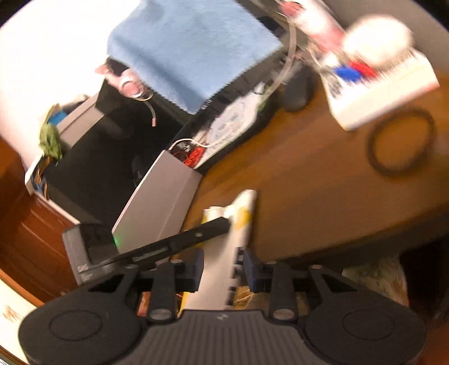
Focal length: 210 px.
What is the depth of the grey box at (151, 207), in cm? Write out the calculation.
Physical size ≈ 11.5 cm
Opposite edges: (132, 195), (182, 226)
Apparent size = √((182 − 132)² + (226 − 195)²) = 59 px
Depth = focal length × physical size / apparent size = 210 × 11.5 / 59 = 40.9 cm
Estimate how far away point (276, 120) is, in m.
0.329
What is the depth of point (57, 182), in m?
0.508
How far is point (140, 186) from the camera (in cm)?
38.6
